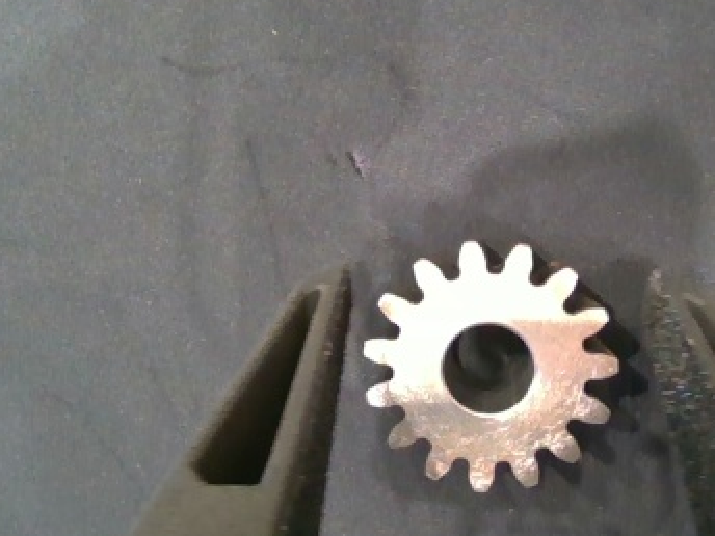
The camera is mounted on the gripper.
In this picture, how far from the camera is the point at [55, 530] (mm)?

151 millimetres

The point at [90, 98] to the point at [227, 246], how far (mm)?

40 millimetres

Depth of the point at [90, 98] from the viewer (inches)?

5.6 inches

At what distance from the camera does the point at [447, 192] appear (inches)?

5.1 inches

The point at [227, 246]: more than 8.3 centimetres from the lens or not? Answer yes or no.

yes

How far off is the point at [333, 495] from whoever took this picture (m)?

0.139 metres

